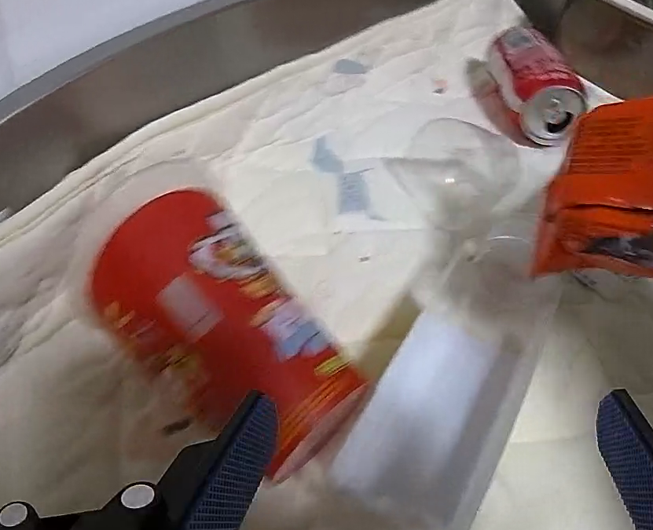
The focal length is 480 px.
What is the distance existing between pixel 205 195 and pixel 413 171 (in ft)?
0.553

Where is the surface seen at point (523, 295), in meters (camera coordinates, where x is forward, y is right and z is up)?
(0.247, 0.106, -0.017)

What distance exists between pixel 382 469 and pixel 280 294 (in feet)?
0.275

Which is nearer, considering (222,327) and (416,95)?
(222,327)

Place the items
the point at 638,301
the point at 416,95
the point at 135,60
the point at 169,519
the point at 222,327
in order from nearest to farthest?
the point at 169,519, the point at 222,327, the point at 135,60, the point at 638,301, the point at 416,95

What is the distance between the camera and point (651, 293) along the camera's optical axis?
24.7 cm

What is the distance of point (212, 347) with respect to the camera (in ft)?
0.522

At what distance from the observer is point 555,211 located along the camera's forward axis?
163 mm

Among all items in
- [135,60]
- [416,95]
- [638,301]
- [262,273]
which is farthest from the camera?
[416,95]

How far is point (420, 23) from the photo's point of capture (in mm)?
399

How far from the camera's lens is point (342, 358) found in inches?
6.81

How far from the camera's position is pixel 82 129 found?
213mm

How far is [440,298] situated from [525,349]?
2.03 inches

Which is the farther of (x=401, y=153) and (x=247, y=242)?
(x=401, y=153)

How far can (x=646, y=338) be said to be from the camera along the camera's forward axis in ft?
0.736

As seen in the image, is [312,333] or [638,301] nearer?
[312,333]

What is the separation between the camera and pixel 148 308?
0.166 meters

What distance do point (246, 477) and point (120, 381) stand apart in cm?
14.0

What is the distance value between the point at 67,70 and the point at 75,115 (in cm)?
2.4

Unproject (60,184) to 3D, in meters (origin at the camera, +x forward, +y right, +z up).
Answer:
(0.200, -0.127, 0.036)

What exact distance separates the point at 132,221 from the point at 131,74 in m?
0.096

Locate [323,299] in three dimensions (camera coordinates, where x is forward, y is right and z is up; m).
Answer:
(0.247, -0.002, -0.017)

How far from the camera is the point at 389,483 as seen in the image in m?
0.184
